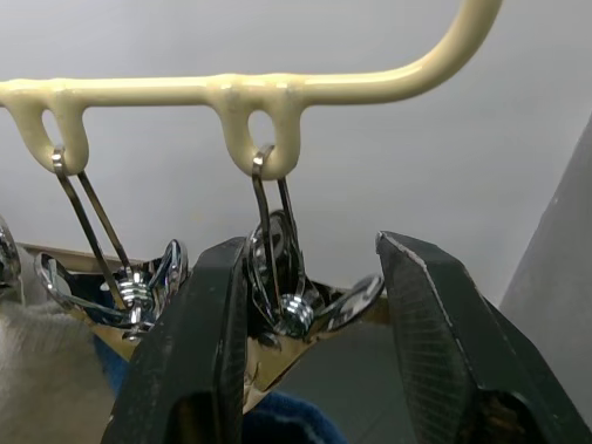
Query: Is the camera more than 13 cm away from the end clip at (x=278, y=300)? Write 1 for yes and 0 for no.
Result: 0
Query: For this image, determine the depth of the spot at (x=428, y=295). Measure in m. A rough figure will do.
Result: Somewhere near 0.08 m.
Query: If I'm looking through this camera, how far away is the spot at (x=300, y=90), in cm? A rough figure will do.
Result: 9 cm or so.
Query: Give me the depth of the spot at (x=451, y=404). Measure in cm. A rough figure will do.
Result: The depth is 7 cm.
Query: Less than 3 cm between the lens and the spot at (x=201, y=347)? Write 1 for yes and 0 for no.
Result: 0
